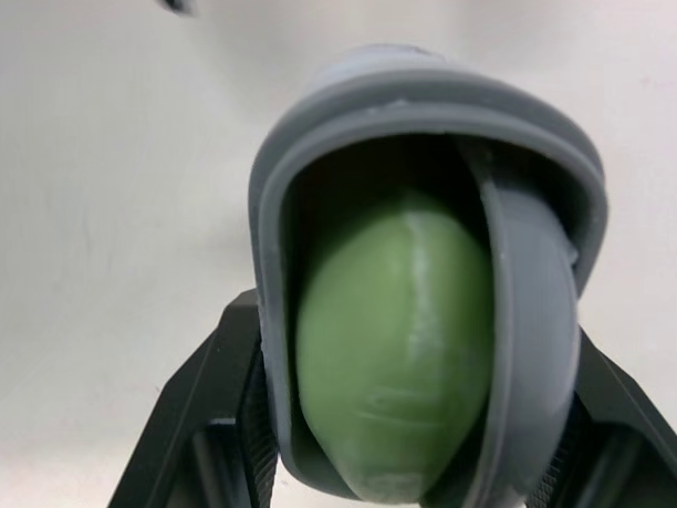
From the viewpoint of this shot, is the green soap bar at <394, 348> under 0.02 m away?
Answer: No.
How far is pixel <40, 470> from me, looking through this camera? Reply in plain English.
Answer: Estimated at 0.137 m.
Of pixel <401, 318> and pixel <132, 262>, which one is farther from the camera? Reply in plain English.
Answer: It would be pixel <132, 262>.
Give the depth of pixel <607, 372> relative to the camera. Reply in plain English.
Answer: Somewhere near 0.067 m.
How far from the camera would you say pixel <344, 476> is? Reply in plain English.
Answer: Around 0.063 m.
How far from the camera would you say pixel <300, 270> is? Reply in plain English.
Answer: Around 0.060 m.
